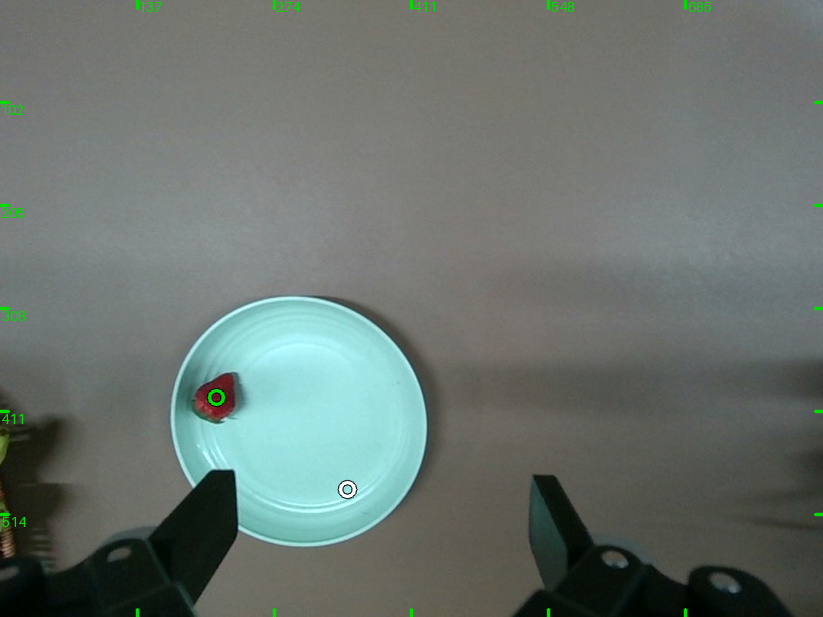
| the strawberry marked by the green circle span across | 4.0 centimetres. |
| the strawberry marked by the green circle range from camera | 38.0 centimetres. |
